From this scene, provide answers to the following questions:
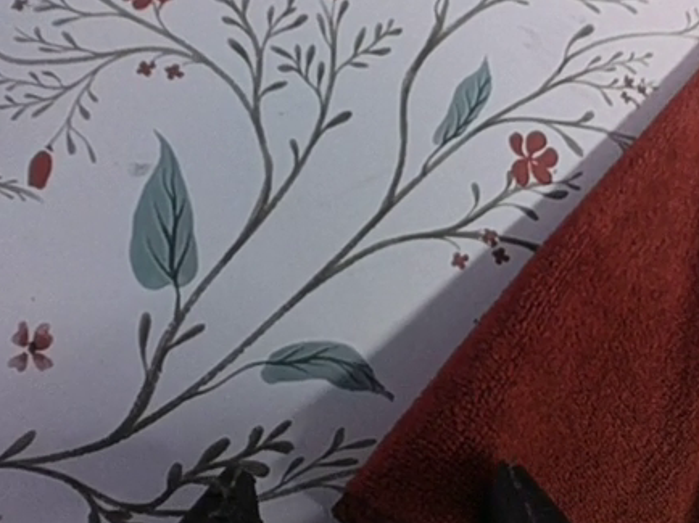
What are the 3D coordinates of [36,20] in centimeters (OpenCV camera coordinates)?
(-7.6, -5.6, 10.8)

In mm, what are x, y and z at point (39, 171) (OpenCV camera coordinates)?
(-67, -18, 105)

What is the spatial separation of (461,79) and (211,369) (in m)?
0.091

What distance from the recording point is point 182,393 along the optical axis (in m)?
0.106

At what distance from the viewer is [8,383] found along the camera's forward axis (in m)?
0.098

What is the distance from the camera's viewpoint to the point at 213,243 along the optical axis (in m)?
0.112

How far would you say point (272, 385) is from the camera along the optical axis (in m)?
0.111

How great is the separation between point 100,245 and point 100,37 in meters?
0.049

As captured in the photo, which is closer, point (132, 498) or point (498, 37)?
point (132, 498)

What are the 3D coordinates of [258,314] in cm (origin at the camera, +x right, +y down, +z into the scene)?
(-1.9, 1.1, 11.2)

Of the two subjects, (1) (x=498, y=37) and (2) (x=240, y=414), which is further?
(1) (x=498, y=37)

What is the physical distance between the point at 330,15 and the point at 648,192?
0.305 feet

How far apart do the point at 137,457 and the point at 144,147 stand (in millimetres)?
65

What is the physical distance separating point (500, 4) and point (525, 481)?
12.2 cm

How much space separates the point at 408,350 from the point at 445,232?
0.028 metres

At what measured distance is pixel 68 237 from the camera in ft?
0.344

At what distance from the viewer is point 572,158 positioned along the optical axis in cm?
13.5

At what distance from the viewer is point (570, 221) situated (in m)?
0.121

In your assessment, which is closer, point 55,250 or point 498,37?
point 55,250

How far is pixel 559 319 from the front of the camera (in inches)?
4.46

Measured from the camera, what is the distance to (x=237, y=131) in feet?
0.382
